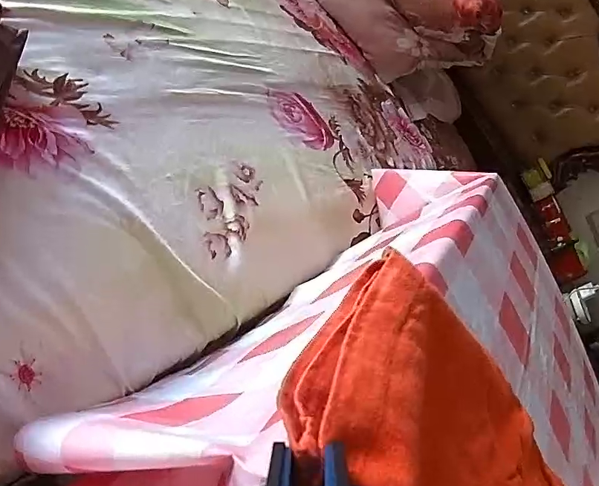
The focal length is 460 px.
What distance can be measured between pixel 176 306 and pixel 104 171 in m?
0.151

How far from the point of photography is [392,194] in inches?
29.77

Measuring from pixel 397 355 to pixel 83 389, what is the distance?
25.8 cm

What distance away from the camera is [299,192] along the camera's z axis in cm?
63.3

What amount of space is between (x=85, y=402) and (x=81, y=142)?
250 millimetres

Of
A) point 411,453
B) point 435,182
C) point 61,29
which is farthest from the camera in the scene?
point 435,182

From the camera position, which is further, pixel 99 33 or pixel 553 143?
pixel 553 143

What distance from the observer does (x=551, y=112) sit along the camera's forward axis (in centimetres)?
138.7

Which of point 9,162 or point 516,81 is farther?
point 516,81

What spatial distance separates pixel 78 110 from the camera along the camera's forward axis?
42.7 cm

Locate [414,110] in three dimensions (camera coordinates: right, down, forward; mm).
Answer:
(316, -385, 1239)

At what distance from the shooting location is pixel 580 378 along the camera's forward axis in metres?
0.519

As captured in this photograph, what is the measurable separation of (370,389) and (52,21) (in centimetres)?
55.3

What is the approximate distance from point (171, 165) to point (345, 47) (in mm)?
801

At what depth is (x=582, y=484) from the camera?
0.371 m

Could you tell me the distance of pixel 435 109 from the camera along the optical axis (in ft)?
4.529

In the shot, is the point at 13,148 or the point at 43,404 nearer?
the point at 43,404

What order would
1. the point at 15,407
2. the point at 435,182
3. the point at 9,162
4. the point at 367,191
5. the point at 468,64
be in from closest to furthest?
1. the point at 15,407
2. the point at 9,162
3. the point at 435,182
4. the point at 367,191
5. the point at 468,64

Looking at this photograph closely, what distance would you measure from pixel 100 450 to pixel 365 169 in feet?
2.289

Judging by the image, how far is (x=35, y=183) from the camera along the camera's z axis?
35.5 cm

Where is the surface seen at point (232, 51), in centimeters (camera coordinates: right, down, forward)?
(-10.6, -31.7, 69.9)

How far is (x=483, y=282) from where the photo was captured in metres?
0.361

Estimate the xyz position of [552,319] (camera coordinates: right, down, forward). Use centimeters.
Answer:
(31.6, 8.2, 50.6)
